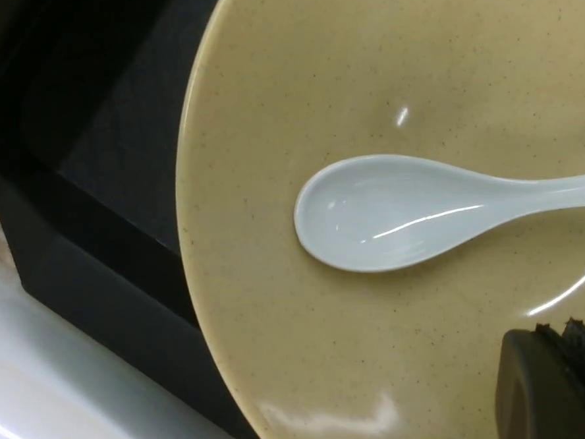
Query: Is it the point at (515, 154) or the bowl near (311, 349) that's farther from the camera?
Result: point at (515, 154)
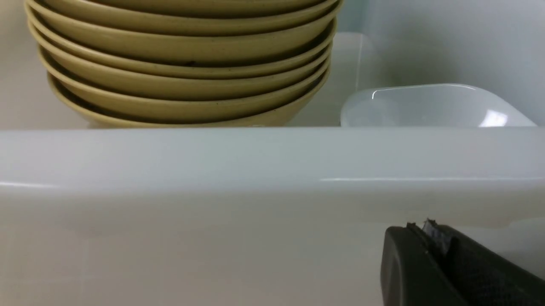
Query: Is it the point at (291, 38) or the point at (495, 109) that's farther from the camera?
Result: point at (495, 109)
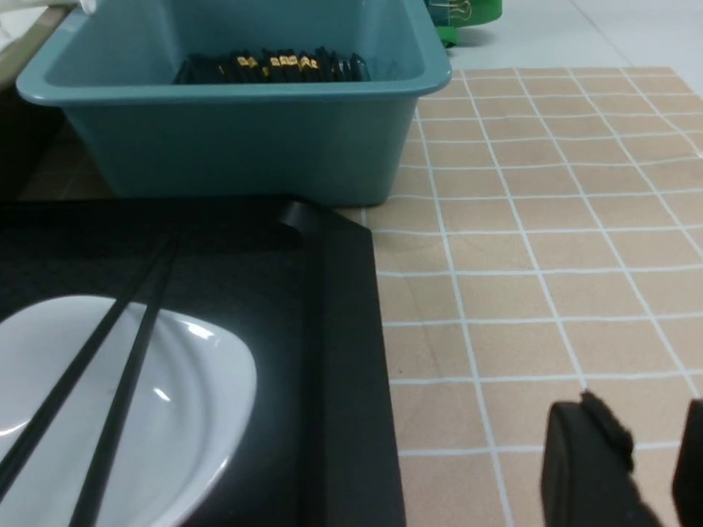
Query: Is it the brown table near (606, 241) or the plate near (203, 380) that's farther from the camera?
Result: brown table
